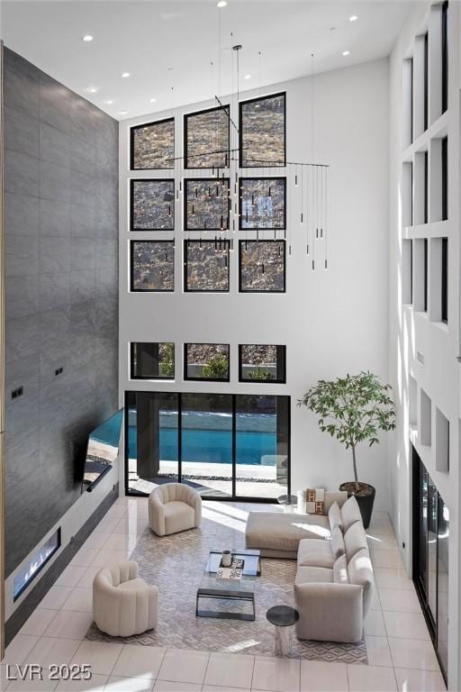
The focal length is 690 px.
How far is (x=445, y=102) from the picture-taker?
7832 mm

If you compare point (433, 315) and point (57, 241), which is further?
point (57, 241)

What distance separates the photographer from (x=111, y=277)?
40.6 feet

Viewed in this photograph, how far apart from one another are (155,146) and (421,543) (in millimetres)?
8311

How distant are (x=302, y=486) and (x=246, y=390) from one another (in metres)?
2.07

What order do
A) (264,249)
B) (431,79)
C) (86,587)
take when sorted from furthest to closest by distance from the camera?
1. (264,249)
2. (86,587)
3. (431,79)

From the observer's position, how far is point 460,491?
6.49 meters

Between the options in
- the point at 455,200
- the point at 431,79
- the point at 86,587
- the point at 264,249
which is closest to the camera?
the point at 455,200

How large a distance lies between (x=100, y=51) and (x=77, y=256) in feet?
10.2

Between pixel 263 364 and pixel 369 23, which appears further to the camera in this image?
pixel 263 364

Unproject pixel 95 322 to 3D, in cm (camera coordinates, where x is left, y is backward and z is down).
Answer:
(227, -1157, -40)

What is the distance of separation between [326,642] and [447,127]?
606cm

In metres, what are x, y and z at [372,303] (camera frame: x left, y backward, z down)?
(-2.55, -12.31, -0.77)

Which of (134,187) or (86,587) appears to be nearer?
(86,587)

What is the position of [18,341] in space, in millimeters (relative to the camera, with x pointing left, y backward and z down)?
(2572, -8320, -49)

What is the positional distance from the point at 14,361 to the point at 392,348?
256 inches

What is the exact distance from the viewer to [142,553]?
1072 centimetres

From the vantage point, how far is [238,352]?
42.0 feet

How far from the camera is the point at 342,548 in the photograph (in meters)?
9.61

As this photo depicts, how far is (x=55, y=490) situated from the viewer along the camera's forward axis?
31.7 ft

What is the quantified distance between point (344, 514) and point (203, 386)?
379cm

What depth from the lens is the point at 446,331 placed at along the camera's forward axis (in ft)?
23.7

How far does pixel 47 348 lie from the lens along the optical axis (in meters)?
9.30
